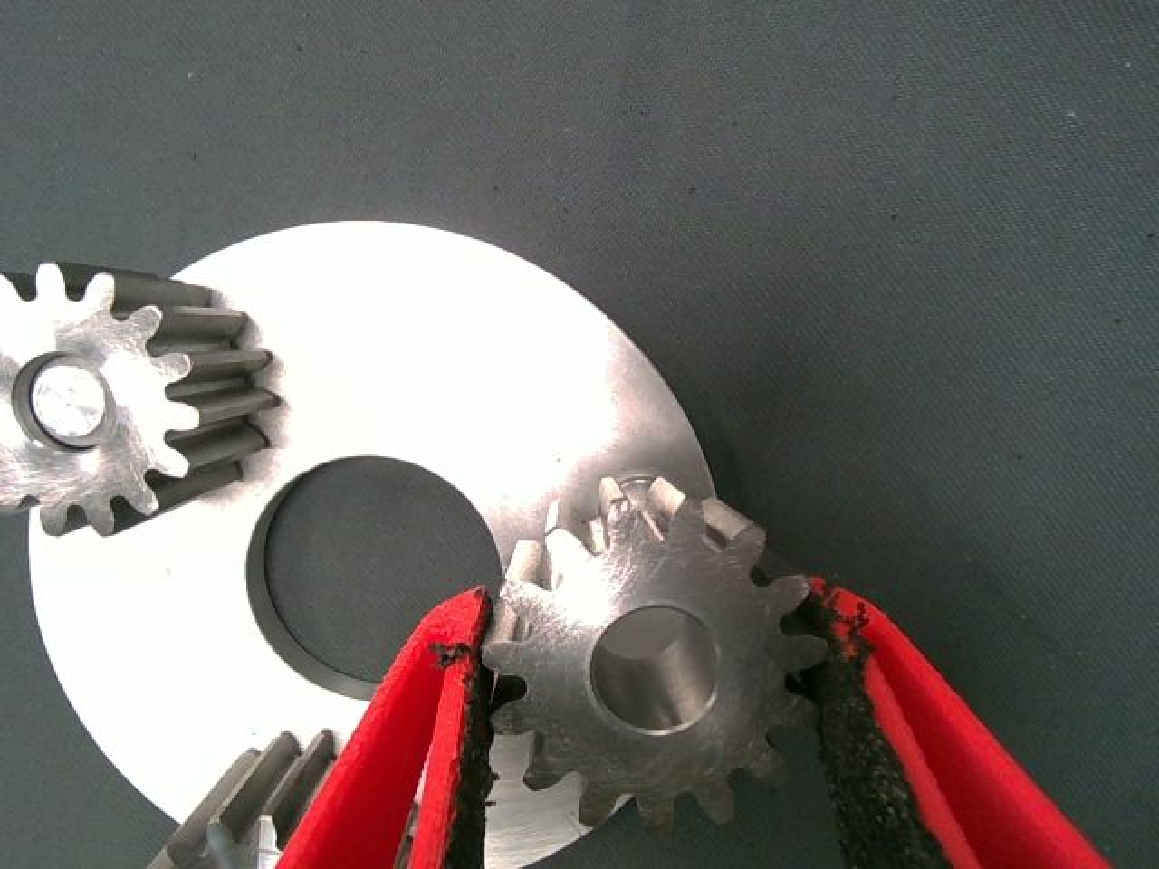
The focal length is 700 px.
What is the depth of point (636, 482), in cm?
12.9
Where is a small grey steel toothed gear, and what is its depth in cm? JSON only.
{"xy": [654, 587], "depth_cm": 8.0}
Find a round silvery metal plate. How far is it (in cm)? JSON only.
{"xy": [431, 352], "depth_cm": 13.0}
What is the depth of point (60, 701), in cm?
14.5
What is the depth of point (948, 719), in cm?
6.8
